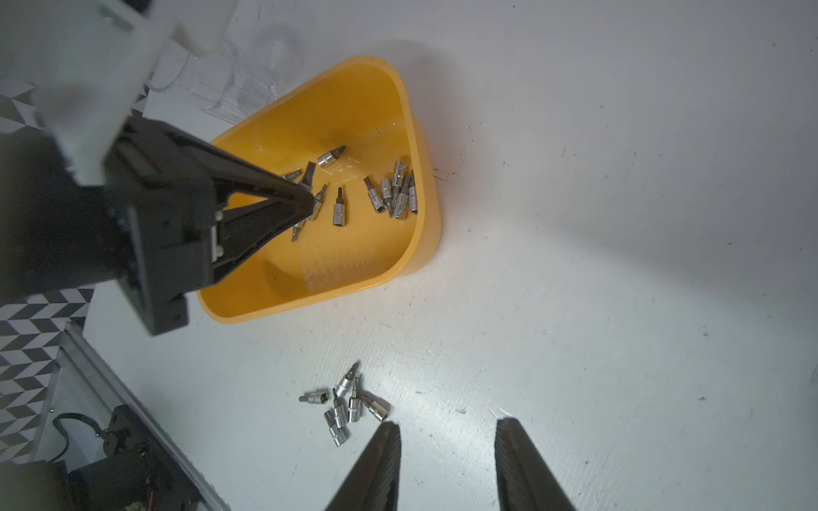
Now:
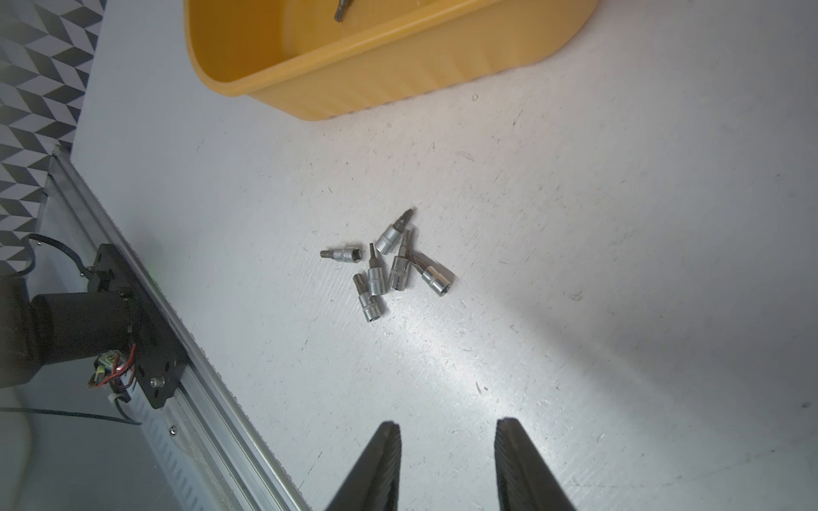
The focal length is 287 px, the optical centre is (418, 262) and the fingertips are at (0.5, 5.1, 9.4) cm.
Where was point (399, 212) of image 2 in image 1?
[349, 364]
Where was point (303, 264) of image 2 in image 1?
[287, 406]
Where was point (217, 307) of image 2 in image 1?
[223, 447]
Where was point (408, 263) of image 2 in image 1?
[359, 401]
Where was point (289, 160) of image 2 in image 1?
[270, 330]
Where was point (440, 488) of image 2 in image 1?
out of view
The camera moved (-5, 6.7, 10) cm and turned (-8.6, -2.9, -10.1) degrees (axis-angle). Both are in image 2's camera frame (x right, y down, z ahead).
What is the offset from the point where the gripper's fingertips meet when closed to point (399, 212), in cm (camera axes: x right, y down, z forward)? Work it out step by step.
Match in image 1: (349, 364)
Lens distortion: small, but non-square pixels can throw off triangulation
Estimated depth ≈ 18.5 cm
Right of the camera ≈ -1.2 cm
Down from the camera ≈ -3.0 cm
From the fingertips = (right, down, depth) − fingertips = (-1.2, -3.0, 18.5) − (0.5, 5.1, 9.4) = (-1.7, -8.1, 9.1) cm
Between the fingers? no
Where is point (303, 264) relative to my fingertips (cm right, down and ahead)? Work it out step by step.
Match in image 1: (287, 406)
Lens distortion: small, but non-square pixels can throw off triangulation
Estimated depth ≈ 21.6 cm
Right of the camera = (x − centre x) × depth ÷ focal length = (303 − 418) × 21.6 ÷ 287 = -8.7 cm
Down from the camera = (y − centre y) × depth ÷ focal length = (264 − 262) × 21.6 ÷ 287 = 0.2 cm
From the fingertips = (right, down, depth) − fingertips = (-8.7, 0.2, 21.6) − (0.5, 5.1, 9.4) = (-9.2, -4.9, 12.2) cm
Between the fingers? no
